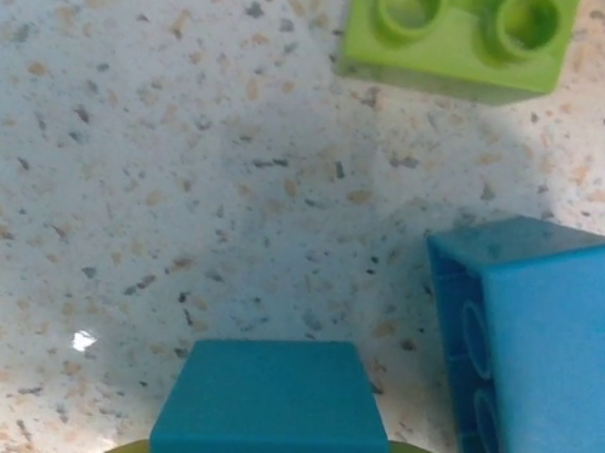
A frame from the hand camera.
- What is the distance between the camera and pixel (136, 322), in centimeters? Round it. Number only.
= 11
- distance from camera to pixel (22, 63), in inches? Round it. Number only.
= 4
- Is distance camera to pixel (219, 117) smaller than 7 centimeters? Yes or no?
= No
